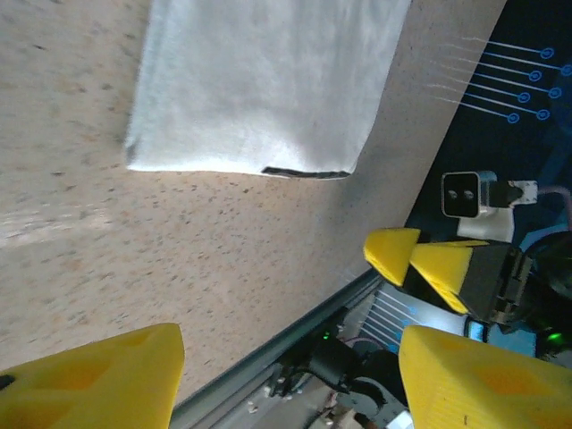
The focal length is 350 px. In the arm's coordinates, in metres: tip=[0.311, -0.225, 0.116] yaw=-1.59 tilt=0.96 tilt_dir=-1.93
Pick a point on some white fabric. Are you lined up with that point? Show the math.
White fabric: pixel (253, 85)
Where the gripper would land if lowered straight down: (83, 192)
Offset right in the picture ≈ 0.076 m
Offset up in the picture ≈ 0.025 m
Picture right, in the arm's axes = (cos(yaw), sin(yaw)) = (cos(-1.59), sin(-1.59)) = (-0.019, -1.000)
Picture up, in the arm's axes = (-sin(yaw), cos(yaw)) = (1.000, -0.019)
Move = offset right · picture right + offset up · picture up = 0.076 · (-0.019, -1.000) + 0.025 · (1.000, -0.019) = (0.024, -0.076) m
Target = tip + move = (0.311, -0.225) + (0.024, -0.076) = (0.335, -0.301) m
Length of the move = √(0.024² + (-0.076)²) = 0.080 m
Lined up (within 0.02 m)? 0.080 ≥ 0.02, so no
